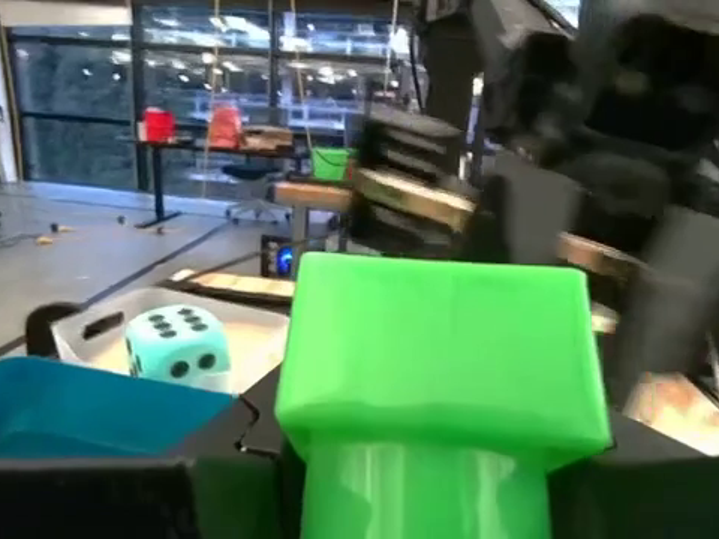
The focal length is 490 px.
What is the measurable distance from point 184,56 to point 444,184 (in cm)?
510.4

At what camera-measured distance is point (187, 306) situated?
0.49 meters

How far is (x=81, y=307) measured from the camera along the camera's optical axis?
0.58 m

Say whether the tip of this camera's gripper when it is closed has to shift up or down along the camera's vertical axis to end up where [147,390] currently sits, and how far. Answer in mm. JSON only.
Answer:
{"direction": "down", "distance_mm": 79}

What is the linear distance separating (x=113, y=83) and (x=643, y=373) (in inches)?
217.58

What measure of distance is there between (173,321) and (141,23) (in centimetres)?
508.3

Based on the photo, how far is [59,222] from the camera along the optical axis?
4.37 metres

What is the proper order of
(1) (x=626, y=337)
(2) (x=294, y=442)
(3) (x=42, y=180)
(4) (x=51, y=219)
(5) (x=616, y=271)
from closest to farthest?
(2) (x=294, y=442), (1) (x=626, y=337), (5) (x=616, y=271), (4) (x=51, y=219), (3) (x=42, y=180)

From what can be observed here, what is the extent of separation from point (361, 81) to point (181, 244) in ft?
7.19

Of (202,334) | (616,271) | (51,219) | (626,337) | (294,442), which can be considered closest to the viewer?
(294,442)

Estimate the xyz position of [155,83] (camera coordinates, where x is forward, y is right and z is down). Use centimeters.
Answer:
(465.2, -197.5, -180.0)

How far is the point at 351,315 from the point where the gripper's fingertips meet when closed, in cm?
5.6

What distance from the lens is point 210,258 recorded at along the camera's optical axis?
367.0 cm

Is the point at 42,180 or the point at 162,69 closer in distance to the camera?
the point at 162,69

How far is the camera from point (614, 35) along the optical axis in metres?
0.14

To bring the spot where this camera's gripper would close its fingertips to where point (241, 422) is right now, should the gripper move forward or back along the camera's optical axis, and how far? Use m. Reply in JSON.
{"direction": "back", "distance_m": 0.043}

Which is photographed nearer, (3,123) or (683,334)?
(683,334)

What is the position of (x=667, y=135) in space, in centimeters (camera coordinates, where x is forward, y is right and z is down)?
(15.7, 10.0, -4.3)

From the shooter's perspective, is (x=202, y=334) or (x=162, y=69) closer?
(x=202, y=334)

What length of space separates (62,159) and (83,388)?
5478 millimetres

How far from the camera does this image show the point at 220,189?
479.1 cm

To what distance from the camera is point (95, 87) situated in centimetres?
472.0

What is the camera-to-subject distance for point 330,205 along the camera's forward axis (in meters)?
1.93

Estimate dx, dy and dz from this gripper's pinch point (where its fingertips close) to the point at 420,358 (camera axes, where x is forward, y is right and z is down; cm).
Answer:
(-5.6, -0.2, -1.0)

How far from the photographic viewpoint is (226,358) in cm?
45.9

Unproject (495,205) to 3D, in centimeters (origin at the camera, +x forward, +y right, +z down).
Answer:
(15.3, 4.3, -2.0)

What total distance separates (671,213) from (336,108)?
4.68 m
